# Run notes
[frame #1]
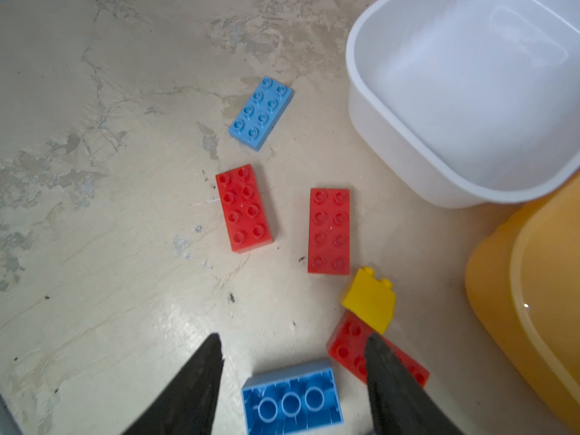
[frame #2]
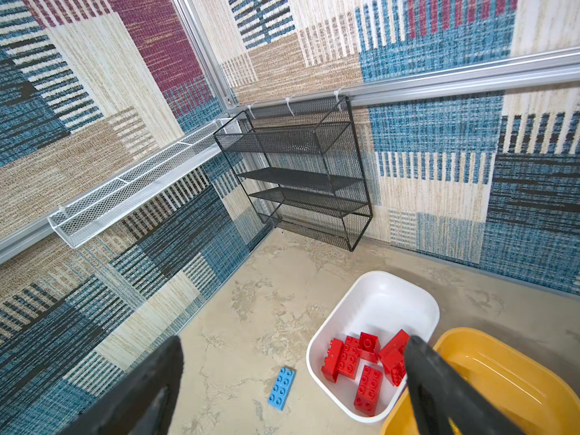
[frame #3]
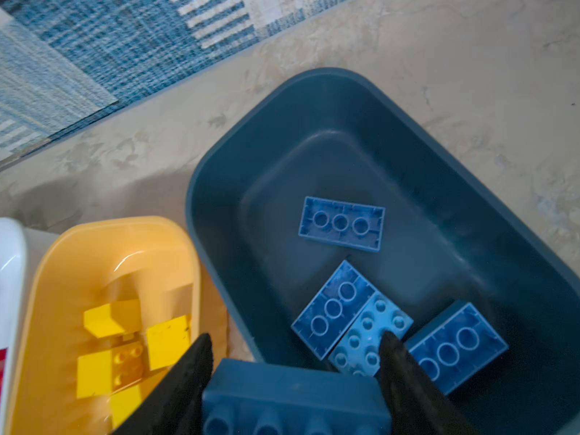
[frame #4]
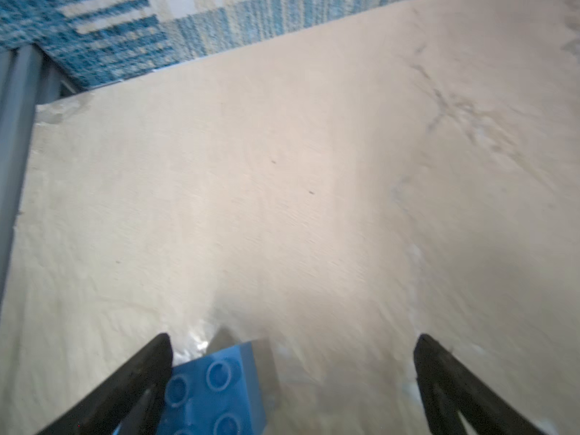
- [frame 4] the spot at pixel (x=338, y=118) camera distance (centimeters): 15.3
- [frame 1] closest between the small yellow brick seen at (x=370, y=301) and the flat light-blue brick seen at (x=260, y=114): small yellow brick
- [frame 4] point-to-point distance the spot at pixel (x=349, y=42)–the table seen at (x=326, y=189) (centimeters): 11.4
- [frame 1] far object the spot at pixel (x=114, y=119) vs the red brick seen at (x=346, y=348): spot at pixel (x=114, y=119)
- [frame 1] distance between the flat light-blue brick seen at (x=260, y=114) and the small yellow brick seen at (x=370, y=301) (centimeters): 17.3
